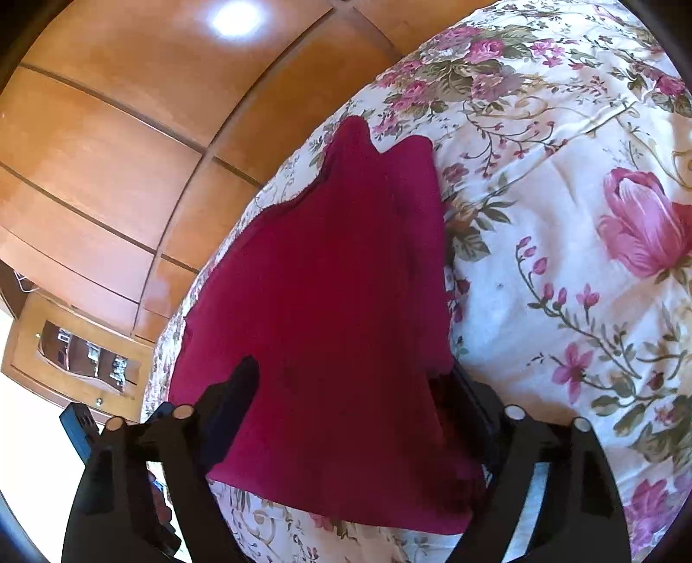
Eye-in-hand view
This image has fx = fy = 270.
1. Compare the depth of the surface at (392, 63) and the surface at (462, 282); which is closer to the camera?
surface at (462, 282)
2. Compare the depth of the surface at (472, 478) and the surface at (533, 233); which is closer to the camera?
surface at (472, 478)
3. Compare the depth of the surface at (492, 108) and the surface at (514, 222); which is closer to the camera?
surface at (514, 222)
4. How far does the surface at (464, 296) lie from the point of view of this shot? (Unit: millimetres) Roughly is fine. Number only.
110
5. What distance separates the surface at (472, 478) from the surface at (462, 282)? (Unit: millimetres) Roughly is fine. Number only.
83
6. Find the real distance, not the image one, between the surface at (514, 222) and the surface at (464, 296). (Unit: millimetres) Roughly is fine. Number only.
43
